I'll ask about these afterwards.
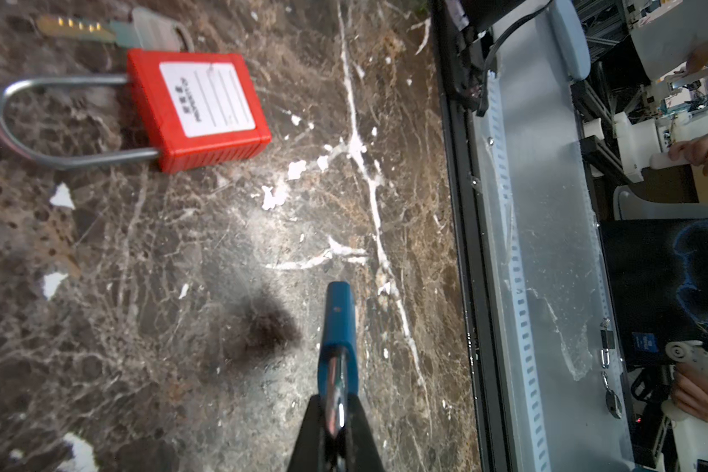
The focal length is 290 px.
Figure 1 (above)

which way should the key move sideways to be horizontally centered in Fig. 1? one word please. Right
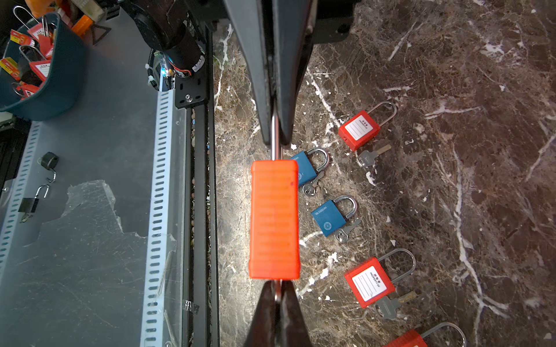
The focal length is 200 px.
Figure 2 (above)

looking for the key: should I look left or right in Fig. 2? Right
